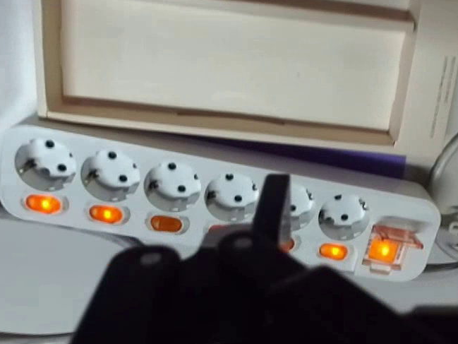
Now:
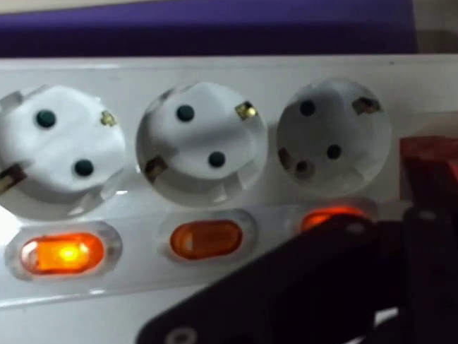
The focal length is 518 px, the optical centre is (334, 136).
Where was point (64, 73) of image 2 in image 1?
[245, 170]
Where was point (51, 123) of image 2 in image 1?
[231, 178]
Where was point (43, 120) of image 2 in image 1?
[228, 177]
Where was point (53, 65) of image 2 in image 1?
[242, 166]
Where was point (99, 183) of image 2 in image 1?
[242, 205]
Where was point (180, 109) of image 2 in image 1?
hidden
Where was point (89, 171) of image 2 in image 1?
[239, 200]
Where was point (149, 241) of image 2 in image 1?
hidden
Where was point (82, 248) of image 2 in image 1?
hidden
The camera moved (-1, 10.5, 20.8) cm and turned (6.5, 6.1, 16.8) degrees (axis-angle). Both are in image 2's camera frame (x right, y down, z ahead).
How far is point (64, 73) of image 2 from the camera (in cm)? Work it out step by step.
In image 1: (245, 170)
Lens distortion: small
Corrected for the turn = (245, 170) rotated by (-6.5, -6.1, -16.8) degrees = (209, 264)
Parallax in y = 264 − 73 = 191 px
Pixels from centre = 264 − 136 = 128 px
Depth = (focal length × move down − pixels from centre × move ahead) ÷ parallax = (518 × 10.5 − 128 × 20.8) ÷ 191 = (5439 − 2662.4) ÷ 191 = 2776.6 ÷ 191 = 14.5 cm
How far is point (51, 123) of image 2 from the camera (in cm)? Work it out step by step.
In image 1: (231, 178)
Lens distortion: small
Corrected for the turn = (231, 178) rotated by (-6.5, -6.1, -16.8) degrees = (197, 277)
Parallax in y = 277 − 123 = 154 px
Pixels from centre = 277 − 136 = 141 px
Depth = (focal length × move down − pixels from centre × move ahead) ÷ parallax = (518 × 10.5 − 141 × 20.8) ÷ 154 = (5439 − 2932.8) ÷ 154 = 2506.2 ÷ 154 = 16.3 cm
